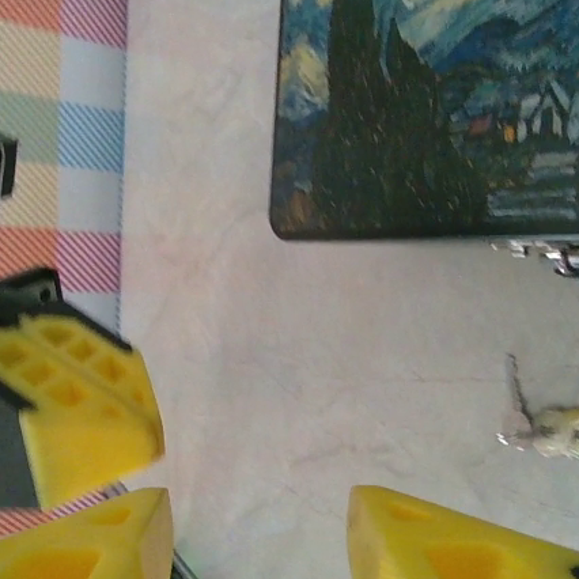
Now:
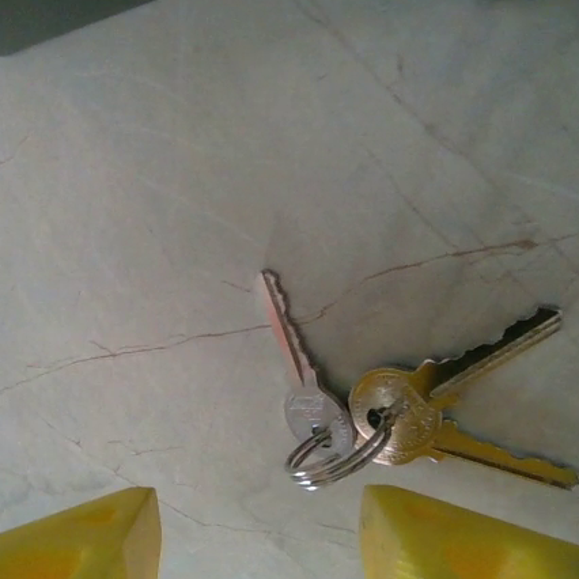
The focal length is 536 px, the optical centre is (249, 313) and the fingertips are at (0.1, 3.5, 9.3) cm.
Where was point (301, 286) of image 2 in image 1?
[524, 365]
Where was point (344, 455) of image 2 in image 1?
[527, 448]
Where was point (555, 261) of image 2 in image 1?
out of view
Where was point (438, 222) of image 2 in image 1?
out of view
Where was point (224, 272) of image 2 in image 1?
[490, 351]
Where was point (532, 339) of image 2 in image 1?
out of view
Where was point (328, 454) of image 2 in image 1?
[519, 446]
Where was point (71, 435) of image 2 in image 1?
[380, 419]
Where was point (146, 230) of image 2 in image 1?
[459, 327]
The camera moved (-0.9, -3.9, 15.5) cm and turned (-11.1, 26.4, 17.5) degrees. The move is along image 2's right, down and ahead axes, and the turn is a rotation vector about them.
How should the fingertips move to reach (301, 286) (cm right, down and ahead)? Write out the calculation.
Same point in image 1: (524, 365)
Lens distortion: small
Without the rotation = (524, 365) rotated by (11.1, -26.4, -17.5) degrees = (248, 220)
Shift in y = 220 - 286 = -66 px
Pixels from centre = 220 - 313 = -93 px
Depth = (focal length · move down - pixels from centre · move ahead) / shift = (536 · (-3.9) - (-93) · 15.5) / (-66) = (-2090.4 - (-1441.5)) / (-66) = -648.9 / (-66) = 9.8 cm
Right of the camera = (x - centre x) · depth / focal length = (301 - 249) · 9.8 / 536 = 1.0 cm
Down from the camera = (y - centre y) · depth / focal length = (286 - 313) · 9.8 / 536 = -0.5 cm
Offset = (right, down, depth) - fingertips = (1.0, -0.5, 9.8) - (0.1, 3.5, 9.3) = (0.9, -4.0, 0.5) cm
If I closed now, would that point be between the fingertips? no
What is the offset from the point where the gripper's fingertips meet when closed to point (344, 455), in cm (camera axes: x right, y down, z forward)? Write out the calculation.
Same point in image 1: (527, 448)
Lens distortion: small
Without the rotation = (527, 448) rotated by (11.1, -26.4, -17.5) degrees = (267, 289)
Shift in y = 289 - 455 = -166 px
Pixels from centre = 289 - 313 = -24 px
Depth = (focal length · move down - pixels from centre · move ahead) / shift = (536 · (-3.9) - (-24) · 15.5) / (-166) = (-2090.4 - (-372)) / (-166) = -1718.4 / (-166) = 10.4 cm
Right of the camera = (x - centre x) · depth / focal length = (344 - 249) · 10.4 / 536 = 1.8 cm
Down from the camera = (y - centre y) · depth / focal length = (455 - 313) · 10.4 / 536 = 2.8 cm
Offset = (right, down, depth) - fingertips = (1.8, 2.8, 10.4) - (0.1, 3.5, 9.3) = (1.7, -0.7, 1.1) cm
If I closed now, would that point be between the fingertips? maybe
